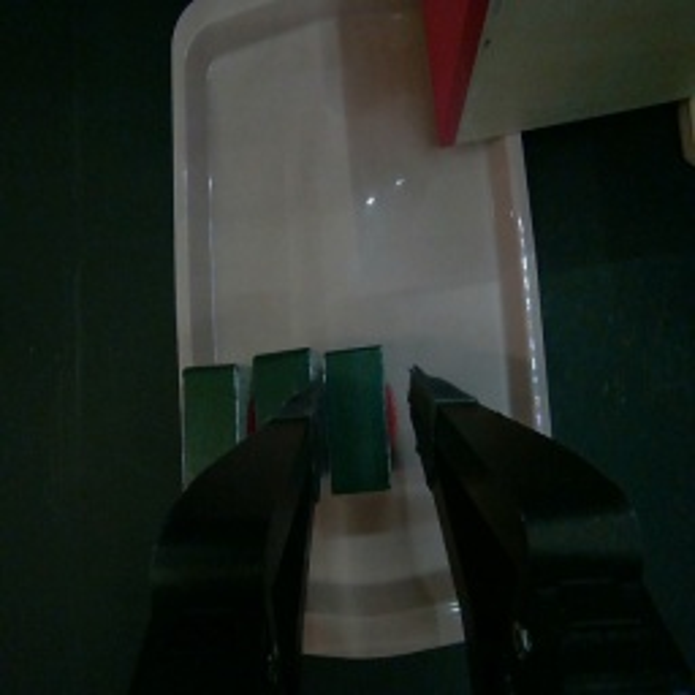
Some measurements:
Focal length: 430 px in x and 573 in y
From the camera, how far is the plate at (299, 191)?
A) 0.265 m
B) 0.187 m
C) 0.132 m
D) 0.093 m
B) 0.187 m
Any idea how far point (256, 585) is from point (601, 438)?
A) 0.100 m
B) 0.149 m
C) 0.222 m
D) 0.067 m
B) 0.149 m
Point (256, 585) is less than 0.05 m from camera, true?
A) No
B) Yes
A) No
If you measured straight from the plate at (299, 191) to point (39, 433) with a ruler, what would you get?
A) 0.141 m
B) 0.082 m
A) 0.141 m
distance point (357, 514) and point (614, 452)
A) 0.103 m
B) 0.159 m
A) 0.103 m
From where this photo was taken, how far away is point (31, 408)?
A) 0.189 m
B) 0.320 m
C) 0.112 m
A) 0.189 m
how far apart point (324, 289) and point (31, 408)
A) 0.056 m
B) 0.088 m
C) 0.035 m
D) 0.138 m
D) 0.138 m
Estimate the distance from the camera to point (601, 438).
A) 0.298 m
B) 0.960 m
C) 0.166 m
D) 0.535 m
C) 0.166 m
